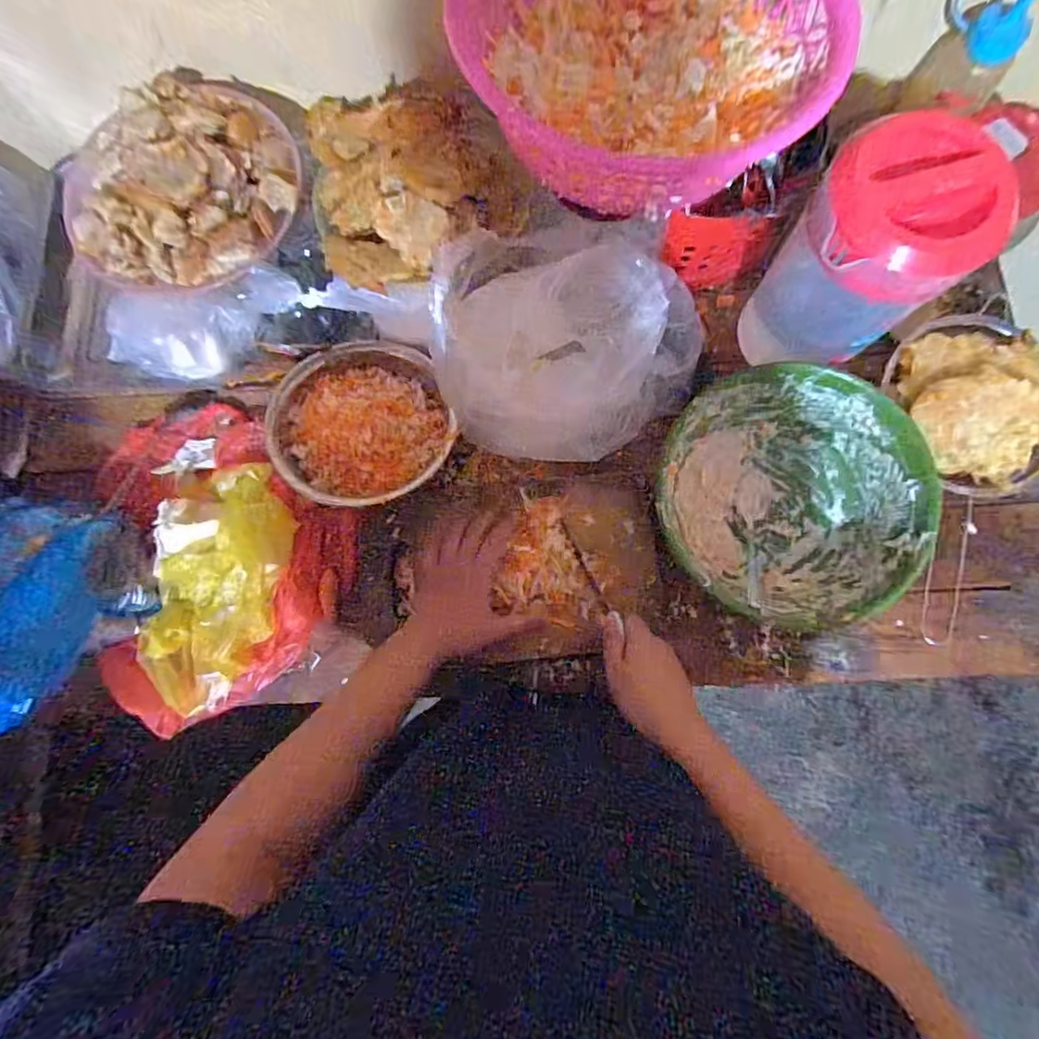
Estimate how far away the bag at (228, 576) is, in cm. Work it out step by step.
Opposite edges: (239, 466), (185, 719)
True size ≈ 25.4 cm
Size in pixels = √((239 − 185)² + (719 − 466)²) = 259 px
Focal length ≈ 560 px
Depth = focal length × true size / size in pixels = 560 × 25.4 / 259 = 54.9 cm
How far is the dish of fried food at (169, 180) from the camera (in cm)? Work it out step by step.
Opposite edges: (63, 180), (304, 180)
True size ≈ 21.5 cm
Size in pixels = 304 − 63 = 241 px
Depth = focal length × true size / size in pixels = 560 × 21.5 / 241 = 50.0 cm
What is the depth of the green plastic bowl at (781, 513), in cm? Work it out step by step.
Opposite edges: (653, 496), (943, 496)
True size ≈ 28.1 cm
Size in pixels = 943 − 653 = 290 px
Depth = focal length × true size / size in pixels = 560 × 28.1 / 290 = 54.3 cm
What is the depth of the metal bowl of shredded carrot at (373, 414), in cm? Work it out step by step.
Opposite edges: (265, 424), (458, 425)
True size ≈ 18.7 cm
Size in pixels = √((458 − 265)² + (425 − 424)²) = 193 px
Depth = focal length × true size / size in pixels = 560 × 18.7 / 193 = 54.3 cm
